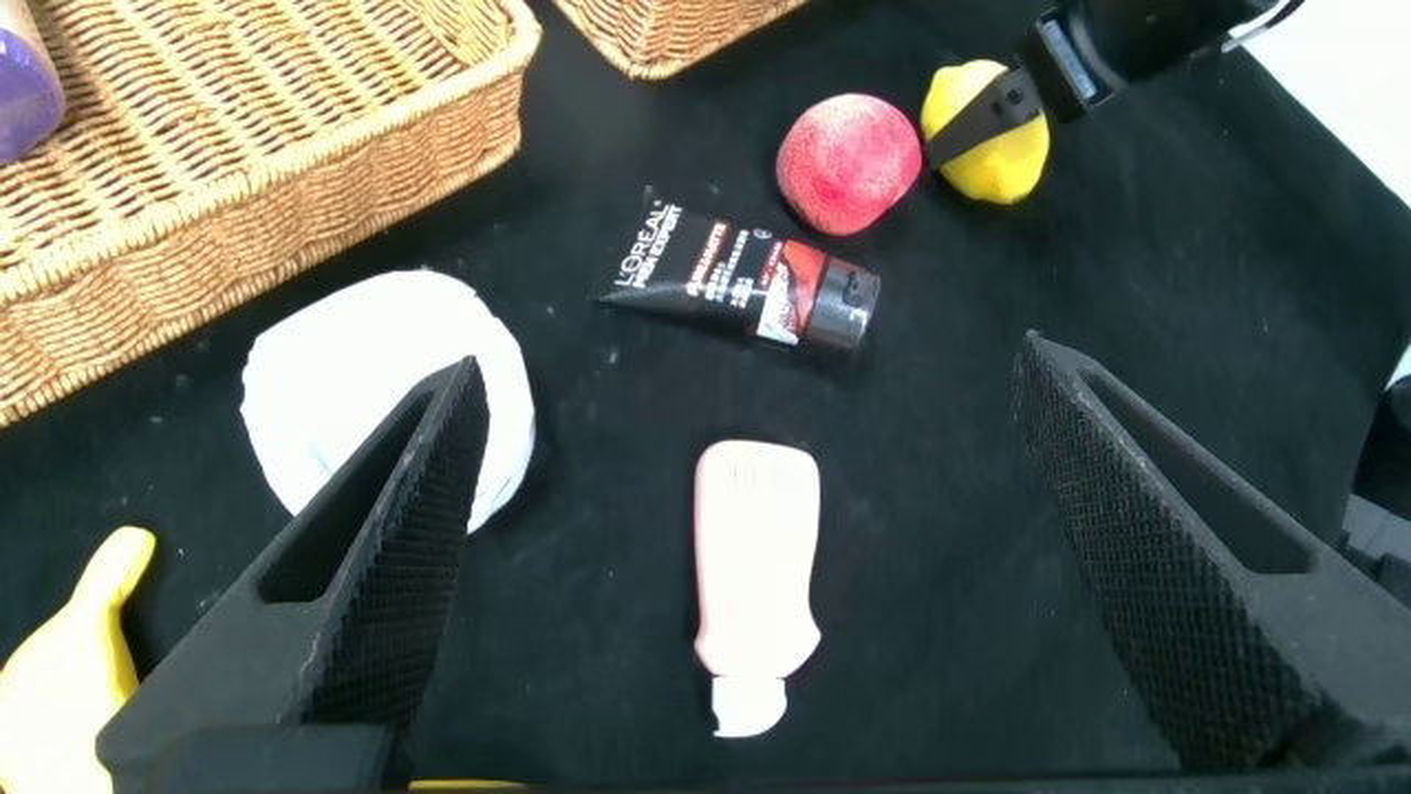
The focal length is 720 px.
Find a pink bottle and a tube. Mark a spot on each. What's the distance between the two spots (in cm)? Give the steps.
Pink bottle: at (757, 477), depth ≈ 29.8 cm
Tube: at (708, 272), depth ≈ 33.5 cm
Gap across the image ≈ 9.4 cm
Depth gap = 33.5 − 29.8 = 3.7 cm
Total distance = √(gap across the image² + depth gap²) = √(9.4² + 3.7²) = 10.1 cm
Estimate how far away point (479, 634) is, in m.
0.270
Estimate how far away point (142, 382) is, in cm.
26.7
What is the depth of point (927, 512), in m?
0.352
